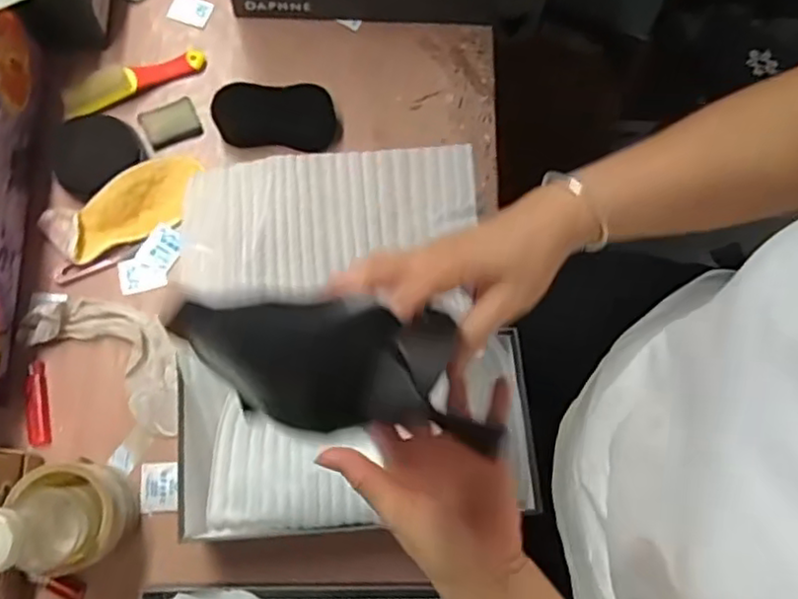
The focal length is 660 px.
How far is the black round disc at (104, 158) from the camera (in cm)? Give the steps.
Edges: (55, 179), (129, 124)
Physical size ~ 9.5 cm
Apparent size = sqrt((129 - 55)**2 + (179 - 124)**2) = 92 px
Distance from the camera = focal length * physical size / apparent size = 660 * 9.5 / 92 = 68.2 cm
